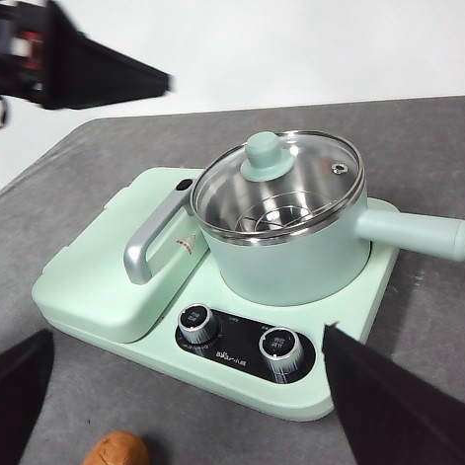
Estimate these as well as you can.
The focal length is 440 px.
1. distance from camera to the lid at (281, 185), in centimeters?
about 38.9 centimetres
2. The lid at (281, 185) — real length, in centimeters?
about 15.2 centimetres
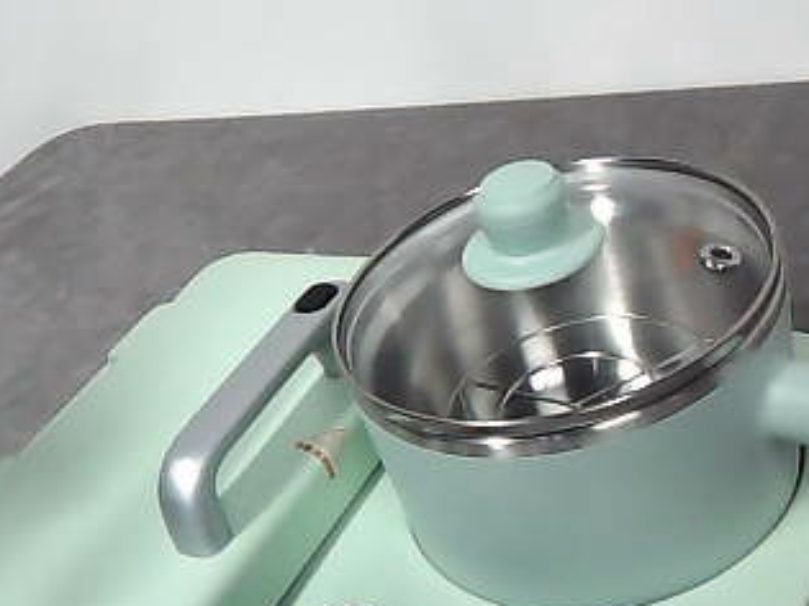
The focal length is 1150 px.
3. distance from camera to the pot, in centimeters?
about 38.1 centimetres
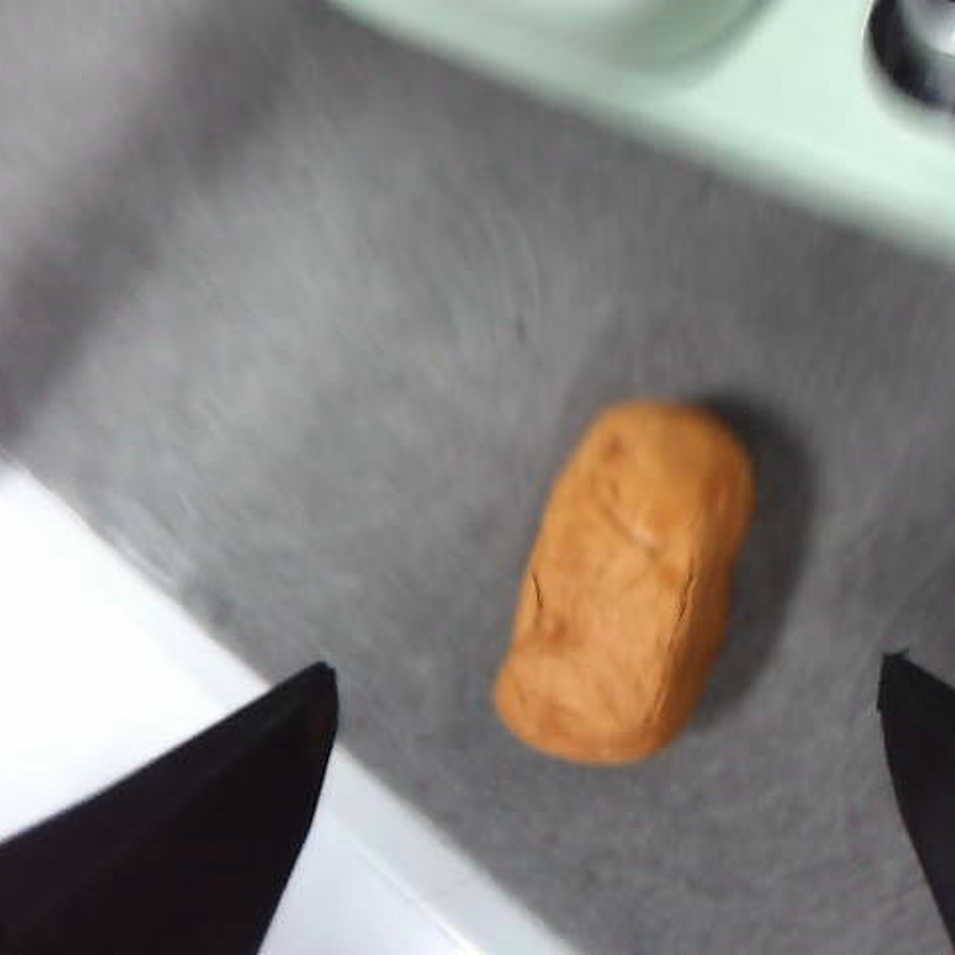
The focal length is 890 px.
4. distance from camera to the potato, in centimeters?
about 20.6 centimetres
